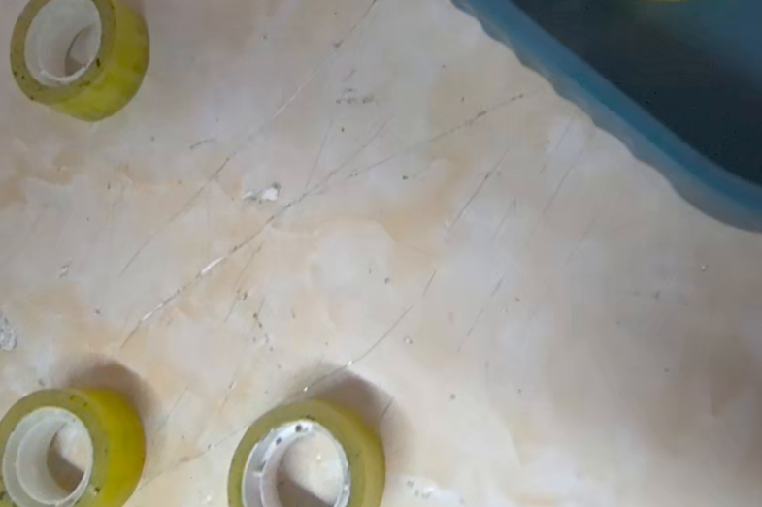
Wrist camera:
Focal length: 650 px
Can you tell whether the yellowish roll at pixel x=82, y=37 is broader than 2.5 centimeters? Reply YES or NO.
YES

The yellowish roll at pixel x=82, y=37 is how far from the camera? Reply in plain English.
The range from the camera to the yellowish roll at pixel x=82, y=37 is 27.0 centimeters.

